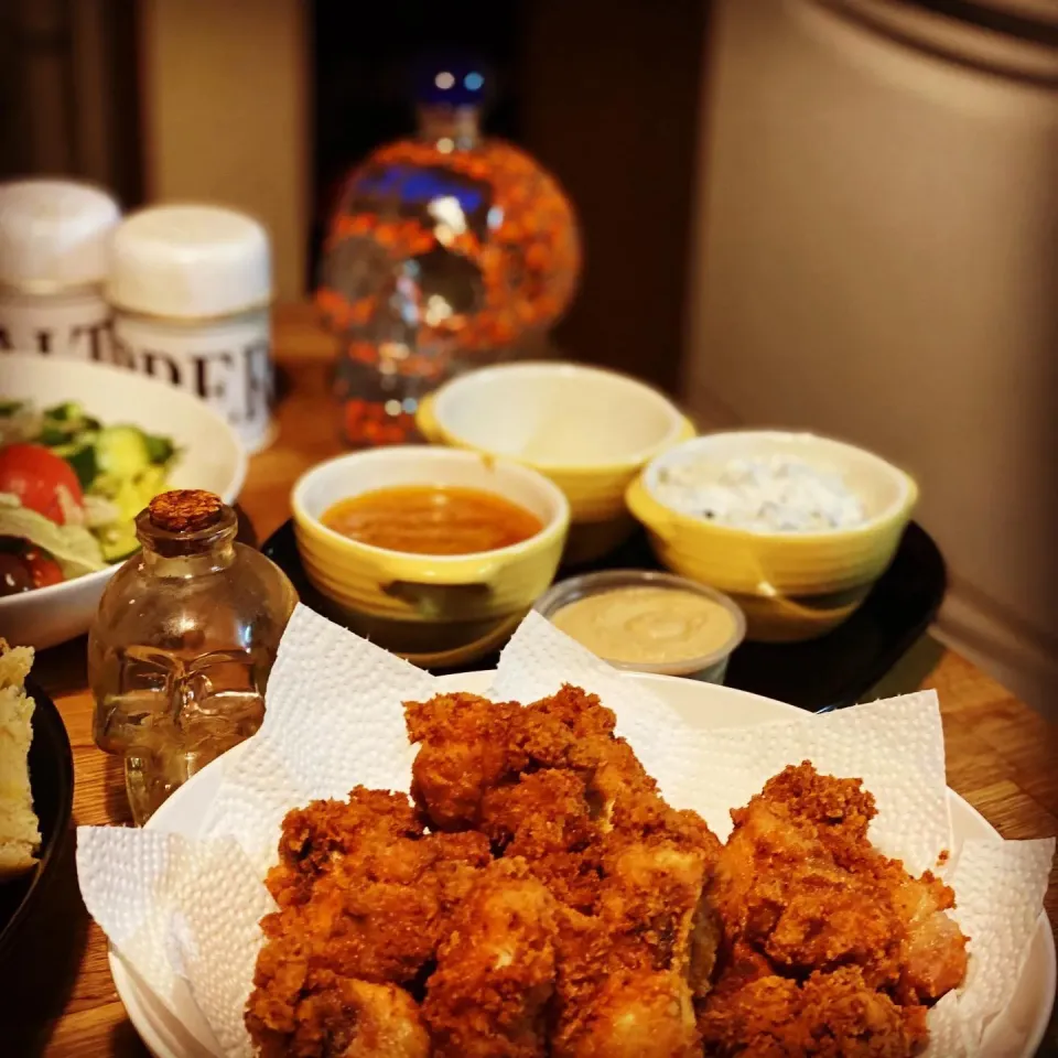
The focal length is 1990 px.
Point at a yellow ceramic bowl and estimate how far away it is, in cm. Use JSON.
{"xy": [781, 559], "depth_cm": 73.8}
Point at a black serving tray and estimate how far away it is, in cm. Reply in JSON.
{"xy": [779, 665], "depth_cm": 74.6}
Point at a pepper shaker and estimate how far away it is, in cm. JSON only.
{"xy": [197, 309], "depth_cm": 89.6}
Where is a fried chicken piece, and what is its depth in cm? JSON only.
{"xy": [832, 889], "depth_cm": 57.9}
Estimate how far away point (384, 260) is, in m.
0.940
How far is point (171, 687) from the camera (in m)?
0.644
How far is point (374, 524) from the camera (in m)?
0.759
